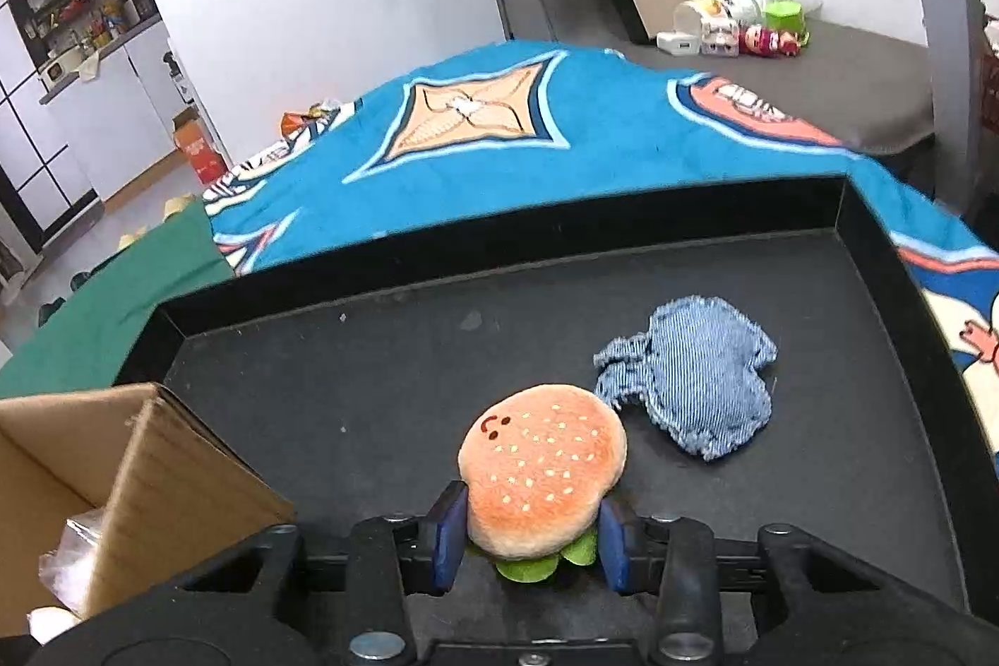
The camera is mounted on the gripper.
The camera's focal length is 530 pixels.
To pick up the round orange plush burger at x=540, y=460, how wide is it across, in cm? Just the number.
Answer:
4
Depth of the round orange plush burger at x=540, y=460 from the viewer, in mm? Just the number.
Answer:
129
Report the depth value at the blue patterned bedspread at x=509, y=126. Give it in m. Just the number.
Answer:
0.38
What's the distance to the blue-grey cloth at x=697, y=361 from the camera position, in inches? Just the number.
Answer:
7
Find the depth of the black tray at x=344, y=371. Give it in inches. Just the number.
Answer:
10
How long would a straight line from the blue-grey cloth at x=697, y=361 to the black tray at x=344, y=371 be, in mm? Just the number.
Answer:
161
